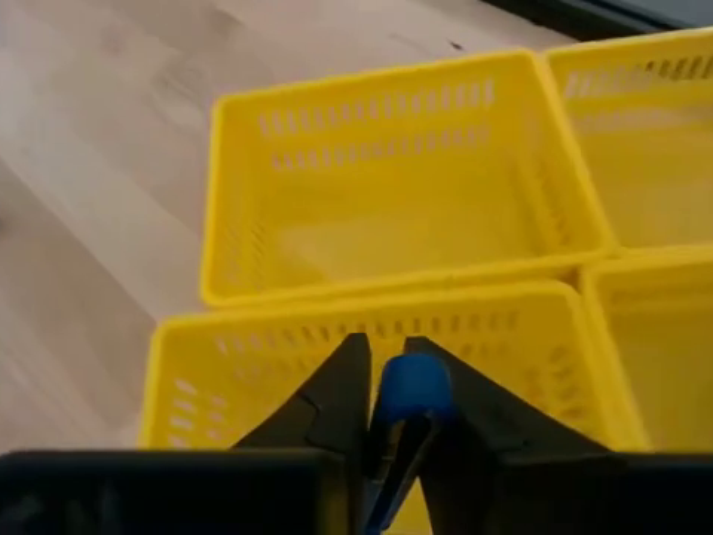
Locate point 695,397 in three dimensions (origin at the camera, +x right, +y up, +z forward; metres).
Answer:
(0.137, -0.053, 0.198)

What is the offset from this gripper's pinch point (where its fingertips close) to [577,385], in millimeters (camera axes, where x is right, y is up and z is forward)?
(69, -21, 57)

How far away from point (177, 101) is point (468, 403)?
12.40 inches

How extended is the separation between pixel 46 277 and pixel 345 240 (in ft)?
0.56

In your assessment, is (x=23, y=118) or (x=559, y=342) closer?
(x=559, y=342)

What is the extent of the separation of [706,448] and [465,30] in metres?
0.28

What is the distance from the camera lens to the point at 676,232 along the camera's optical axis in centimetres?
24.2

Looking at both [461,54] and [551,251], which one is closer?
[551,251]

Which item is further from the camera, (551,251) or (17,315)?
(17,315)

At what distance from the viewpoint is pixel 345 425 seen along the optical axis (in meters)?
0.06

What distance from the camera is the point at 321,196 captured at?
0.27 m

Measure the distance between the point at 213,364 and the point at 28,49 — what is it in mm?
334

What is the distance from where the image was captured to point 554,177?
0.21 m

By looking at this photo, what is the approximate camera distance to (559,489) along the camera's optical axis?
4.4 centimetres

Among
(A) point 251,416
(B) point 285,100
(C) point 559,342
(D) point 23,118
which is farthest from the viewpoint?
(D) point 23,118

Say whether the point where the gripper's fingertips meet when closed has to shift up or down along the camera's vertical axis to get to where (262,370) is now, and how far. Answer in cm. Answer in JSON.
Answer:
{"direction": "down", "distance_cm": 2.6}

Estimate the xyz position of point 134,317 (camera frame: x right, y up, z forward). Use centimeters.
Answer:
(-11.7, -2.6, 24.7)

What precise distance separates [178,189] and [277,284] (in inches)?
3.73

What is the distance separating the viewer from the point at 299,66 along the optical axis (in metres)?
0.33

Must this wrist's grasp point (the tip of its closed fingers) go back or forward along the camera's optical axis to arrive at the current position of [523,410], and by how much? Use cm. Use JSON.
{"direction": "back", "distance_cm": 4.0}

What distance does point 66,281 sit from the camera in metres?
0.26

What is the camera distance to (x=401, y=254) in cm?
25.0

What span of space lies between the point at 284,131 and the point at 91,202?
0.13m

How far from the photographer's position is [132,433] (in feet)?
0.72

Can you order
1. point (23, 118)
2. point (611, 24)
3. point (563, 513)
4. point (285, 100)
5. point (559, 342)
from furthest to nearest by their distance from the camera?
point (23, 118)
point (611, 24)
point (285, 100)
point (559, 342)
point (563, 513)

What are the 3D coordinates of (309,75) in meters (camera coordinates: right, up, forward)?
(-0.032, 0.129, 0.322)

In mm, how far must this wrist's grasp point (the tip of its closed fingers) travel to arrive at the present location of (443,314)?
79
